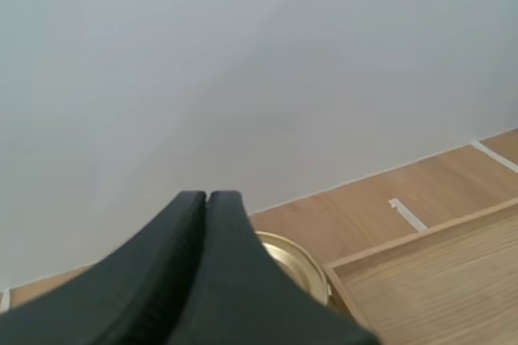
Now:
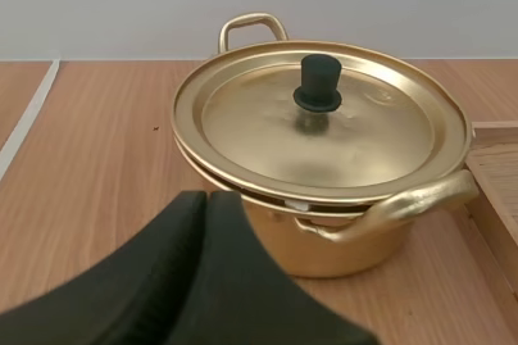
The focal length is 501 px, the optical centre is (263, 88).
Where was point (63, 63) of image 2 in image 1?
[13, 290]
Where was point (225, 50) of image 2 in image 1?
hidden
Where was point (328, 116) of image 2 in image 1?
hidden
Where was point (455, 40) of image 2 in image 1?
[328, 175]
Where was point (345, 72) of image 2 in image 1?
hidden
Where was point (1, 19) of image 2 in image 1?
out of view
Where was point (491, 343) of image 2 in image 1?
out of view
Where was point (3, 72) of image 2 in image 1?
out of view
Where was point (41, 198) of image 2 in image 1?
out of view
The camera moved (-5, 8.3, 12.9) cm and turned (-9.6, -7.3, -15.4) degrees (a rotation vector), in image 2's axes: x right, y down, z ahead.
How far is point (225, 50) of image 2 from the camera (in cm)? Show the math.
Match in image 1: hidden, so can't triangulate
Depth ≈ 35.6 cm
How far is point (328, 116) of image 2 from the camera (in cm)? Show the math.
Match in image 1: hidden, so can't triangulate
Depth ≈ 27.8 cm
